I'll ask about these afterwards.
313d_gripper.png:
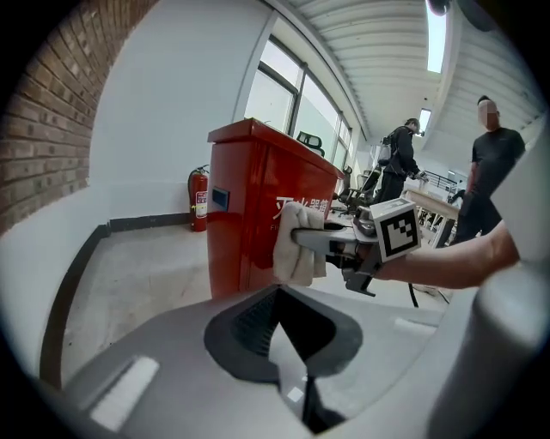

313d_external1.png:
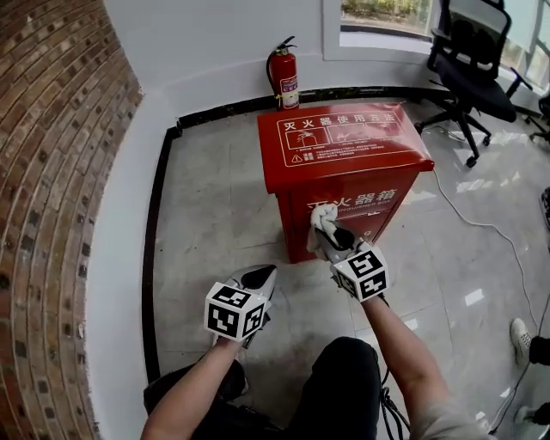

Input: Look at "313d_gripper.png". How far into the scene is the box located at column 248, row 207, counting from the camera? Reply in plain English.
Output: The depth of the box located at column 248, row 207 is 18.7 centimetres.
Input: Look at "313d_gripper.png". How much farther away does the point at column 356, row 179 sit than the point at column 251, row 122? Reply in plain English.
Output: The distance from the camera to the point at column 356, row 179 minus the distance to the point at column 251, row 122 comes out to 275.9 centimetres.
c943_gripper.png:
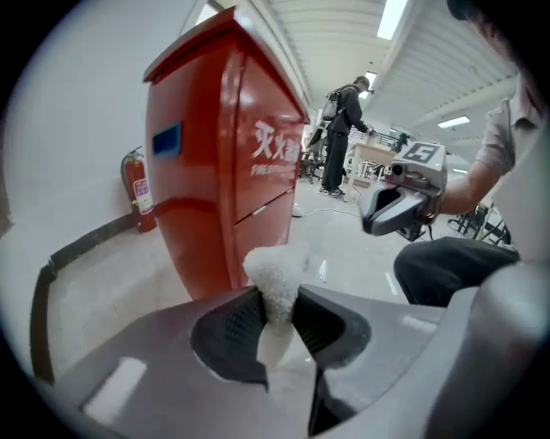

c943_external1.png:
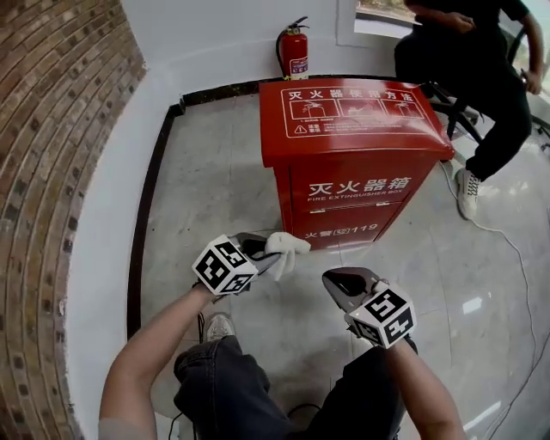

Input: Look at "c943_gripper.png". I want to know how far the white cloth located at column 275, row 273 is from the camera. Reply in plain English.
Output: Measured from the camera, the white cloth located at column 275, row 273 is 8.8 centimetres away.
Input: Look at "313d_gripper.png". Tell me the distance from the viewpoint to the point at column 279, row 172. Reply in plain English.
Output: In camera coordinates, the point at column 279, row 172 has a depth of 20.4 centimetres.
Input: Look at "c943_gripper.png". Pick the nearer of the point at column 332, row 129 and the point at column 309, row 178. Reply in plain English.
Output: For the point at column 332, row 129 versus the point at column 309, row 178, closer to the camera is the point at column 332, row 129.
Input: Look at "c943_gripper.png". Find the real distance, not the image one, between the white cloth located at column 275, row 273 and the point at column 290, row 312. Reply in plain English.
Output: Taking depth into account, the white cloth located at column 275, row 273 and the point at column 290, row 312 are 3.4 centimetres apart.
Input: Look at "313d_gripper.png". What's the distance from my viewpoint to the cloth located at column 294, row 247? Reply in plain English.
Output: From where the picture was taken, the cloth located at column 294, row 247 is about 22.0 centimetres away.
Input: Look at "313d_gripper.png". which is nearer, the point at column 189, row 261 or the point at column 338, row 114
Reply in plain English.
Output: Looking at the point at column 189, row 261 and the point at column 338, row 114, what sits nearer the lens is the point at column 189, row 261.
